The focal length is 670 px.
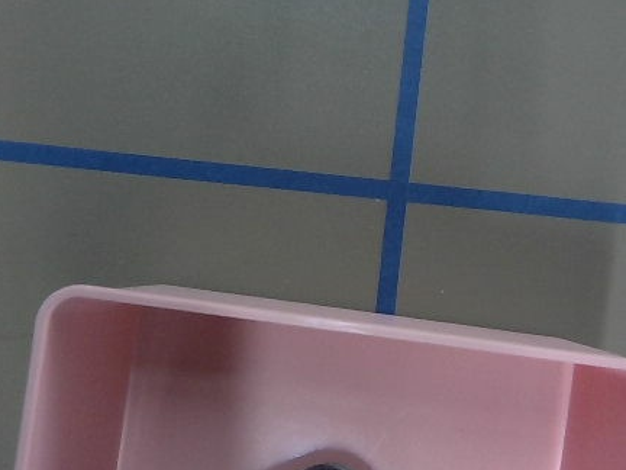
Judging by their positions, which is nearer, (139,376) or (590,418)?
(590,418)

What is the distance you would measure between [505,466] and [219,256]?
18.1cm

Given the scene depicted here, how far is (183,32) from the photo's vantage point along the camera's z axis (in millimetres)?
341

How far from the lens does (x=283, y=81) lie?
0.341m

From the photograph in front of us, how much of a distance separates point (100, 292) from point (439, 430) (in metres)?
0.190

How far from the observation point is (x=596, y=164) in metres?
0.341

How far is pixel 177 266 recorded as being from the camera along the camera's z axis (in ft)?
1.132

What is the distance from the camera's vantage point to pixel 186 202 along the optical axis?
34.4 cm

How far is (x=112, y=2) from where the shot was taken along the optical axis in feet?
1.119

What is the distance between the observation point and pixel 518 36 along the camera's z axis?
33.9 cm

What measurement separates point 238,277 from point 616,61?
225 mm

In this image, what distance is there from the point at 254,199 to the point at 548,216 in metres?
0.152

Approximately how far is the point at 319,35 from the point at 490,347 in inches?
7.24

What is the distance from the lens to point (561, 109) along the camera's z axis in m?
0.340

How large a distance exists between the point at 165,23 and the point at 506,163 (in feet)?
0.617

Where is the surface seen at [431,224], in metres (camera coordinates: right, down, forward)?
(0.061, -0.006, 0.343)

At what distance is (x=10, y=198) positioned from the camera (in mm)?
345

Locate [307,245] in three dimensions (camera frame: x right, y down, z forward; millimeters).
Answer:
(-3, 6, 344)

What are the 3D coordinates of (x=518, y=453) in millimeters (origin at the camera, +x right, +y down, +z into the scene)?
(105, 112, 342)

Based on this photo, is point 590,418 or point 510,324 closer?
point 590,418
